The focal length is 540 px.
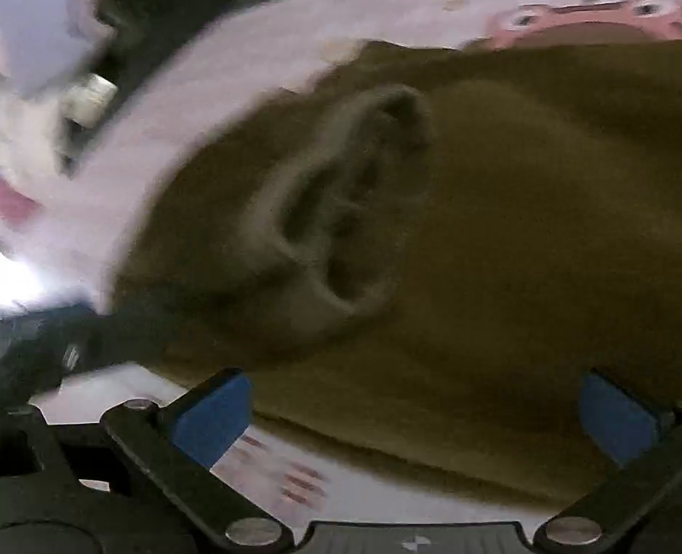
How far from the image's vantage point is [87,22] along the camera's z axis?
606mm

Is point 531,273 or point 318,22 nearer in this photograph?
point 531,273

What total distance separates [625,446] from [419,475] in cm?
10.4

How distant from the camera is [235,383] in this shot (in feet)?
0.396

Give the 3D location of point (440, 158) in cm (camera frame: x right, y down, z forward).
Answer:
(4.7, -5.7, 25.5)

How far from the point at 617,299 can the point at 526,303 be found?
0.116 feet

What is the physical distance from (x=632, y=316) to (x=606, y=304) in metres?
0.011

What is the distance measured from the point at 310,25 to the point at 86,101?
323mm

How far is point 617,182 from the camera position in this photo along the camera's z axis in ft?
0.641

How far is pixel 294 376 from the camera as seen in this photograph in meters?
0.229

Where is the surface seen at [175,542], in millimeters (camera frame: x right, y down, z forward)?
(-20, 31, 56)

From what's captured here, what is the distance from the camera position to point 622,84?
21.3 cm

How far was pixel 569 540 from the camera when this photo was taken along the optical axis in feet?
0.176

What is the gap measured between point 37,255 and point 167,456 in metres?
0.544

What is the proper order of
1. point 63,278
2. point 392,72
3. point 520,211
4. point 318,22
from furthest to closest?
1. point 318,22
2. point 63,278
3. point 392,72
4. point 520,211

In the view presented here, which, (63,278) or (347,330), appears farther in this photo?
(63,278)

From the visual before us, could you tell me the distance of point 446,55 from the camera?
0.292 metres

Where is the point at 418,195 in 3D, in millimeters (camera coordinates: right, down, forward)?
(36, -38, 251)

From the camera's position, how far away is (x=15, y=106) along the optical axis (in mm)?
737

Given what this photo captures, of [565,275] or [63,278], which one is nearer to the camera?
[565,275]

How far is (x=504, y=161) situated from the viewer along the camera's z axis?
232 mm

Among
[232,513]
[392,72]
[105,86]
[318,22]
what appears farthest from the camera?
[105,86]

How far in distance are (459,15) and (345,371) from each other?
0.303 m
